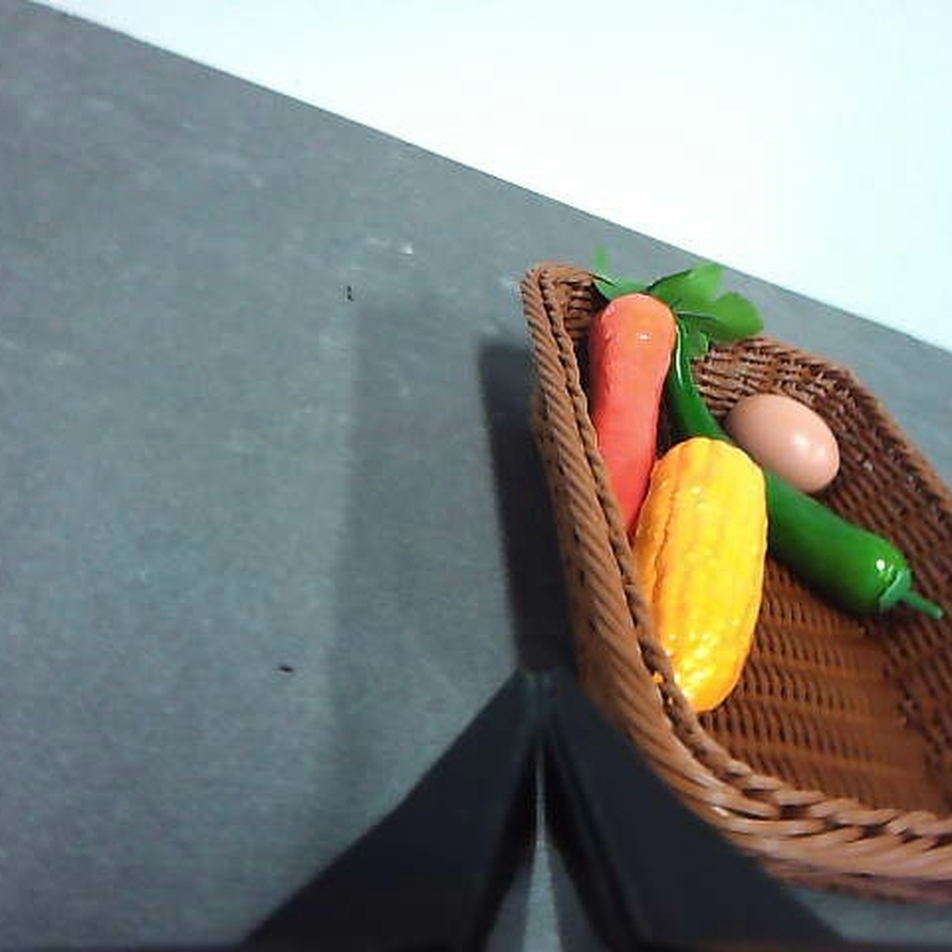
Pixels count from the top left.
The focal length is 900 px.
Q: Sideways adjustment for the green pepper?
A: 11.5cm right
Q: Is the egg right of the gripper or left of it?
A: right
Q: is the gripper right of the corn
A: nope
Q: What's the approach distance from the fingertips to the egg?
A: roughly 31.1cm
